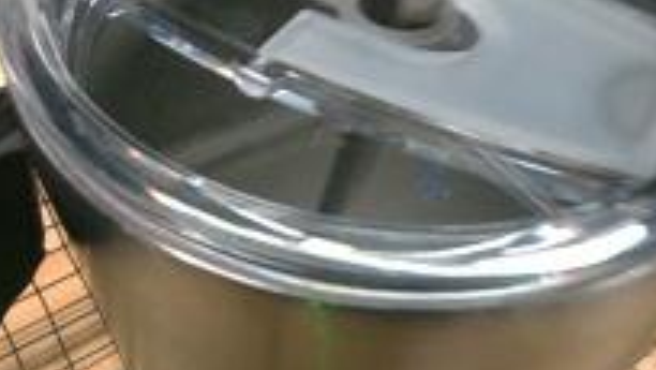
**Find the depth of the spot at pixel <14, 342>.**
224 mm

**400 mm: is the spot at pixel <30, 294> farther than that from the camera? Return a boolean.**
false

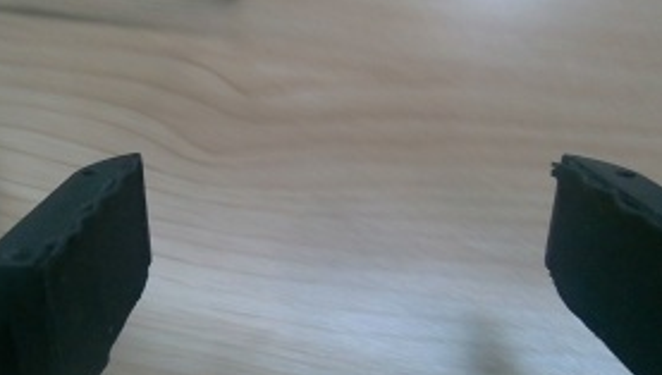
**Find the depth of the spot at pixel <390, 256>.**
140 mm

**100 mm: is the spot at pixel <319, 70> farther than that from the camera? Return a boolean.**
true

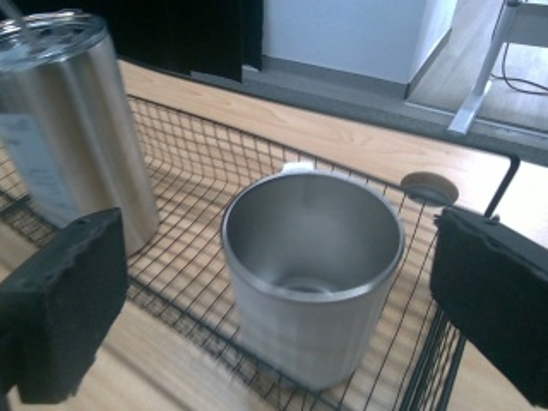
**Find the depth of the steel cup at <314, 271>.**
258 mm

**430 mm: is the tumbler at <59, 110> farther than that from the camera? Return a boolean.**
false

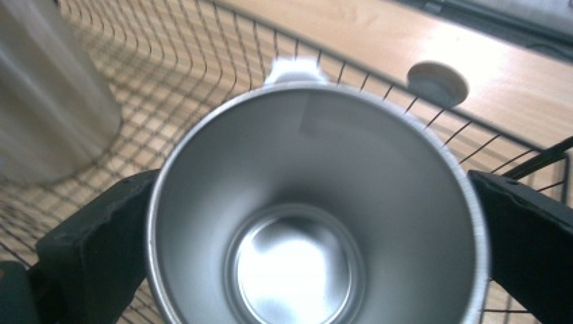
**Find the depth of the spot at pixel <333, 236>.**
113 mm

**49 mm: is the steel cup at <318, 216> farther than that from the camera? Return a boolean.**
true

